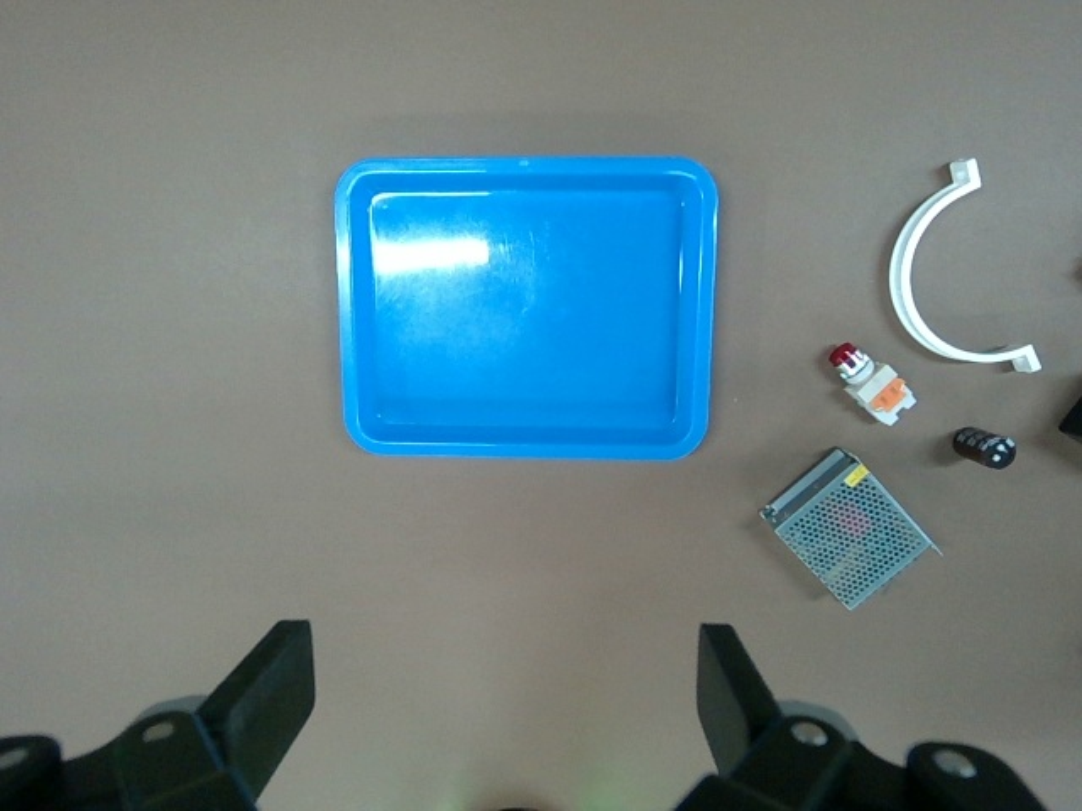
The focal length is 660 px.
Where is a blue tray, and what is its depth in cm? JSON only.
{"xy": [528, 296], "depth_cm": 60.7}
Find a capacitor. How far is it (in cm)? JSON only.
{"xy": [989, 448], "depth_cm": 57.0}
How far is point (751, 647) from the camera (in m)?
0.661
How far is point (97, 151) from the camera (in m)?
0.599
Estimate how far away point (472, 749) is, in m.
0.693
